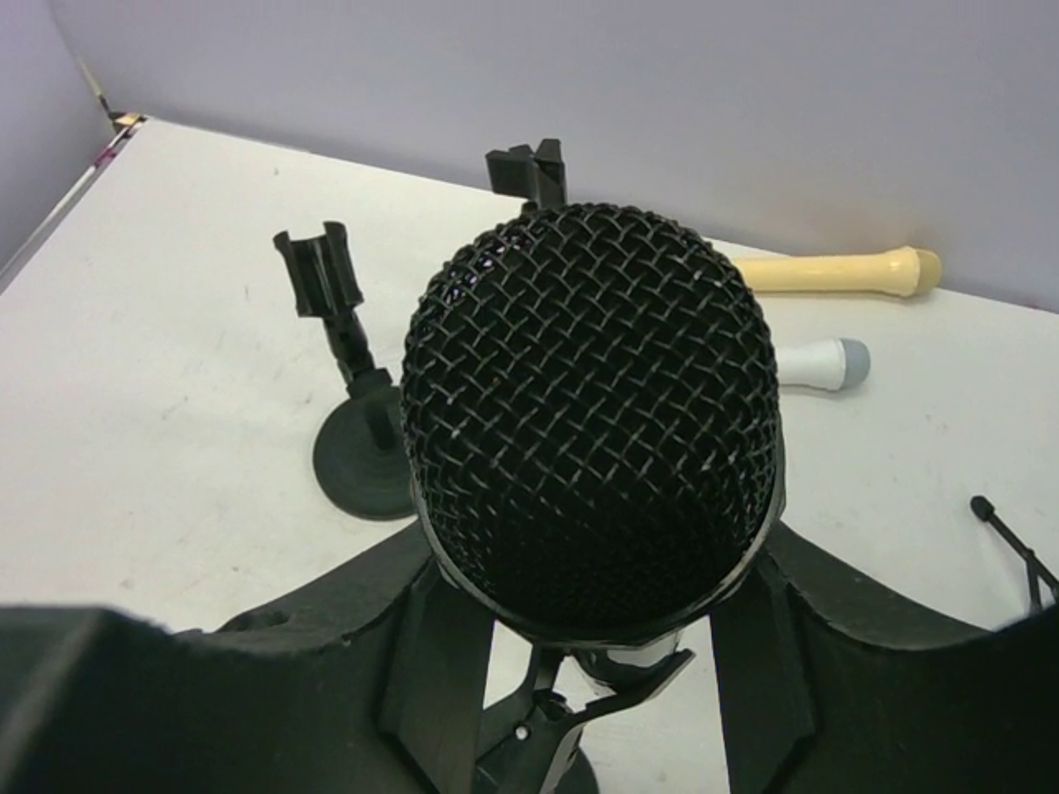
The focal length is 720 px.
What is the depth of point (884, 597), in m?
0.081
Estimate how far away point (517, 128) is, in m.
0.693
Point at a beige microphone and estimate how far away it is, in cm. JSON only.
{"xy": [900, 272], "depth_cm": 70.3}
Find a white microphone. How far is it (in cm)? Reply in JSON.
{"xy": [823, 364], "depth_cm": 63.2}
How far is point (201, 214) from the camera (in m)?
0.688
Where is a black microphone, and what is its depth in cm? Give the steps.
Position in the image: (593, 420)
Opposite edges: (573, 206), (609, 648)
Apparent span = sqrt((609 - 573)^2 + (648 - 206)^2) = 443 px
True span ≈ 5.7 cm
Depth = focal length * true span / apparent span = 720 * 5.7 / 443 = 9.3 cm
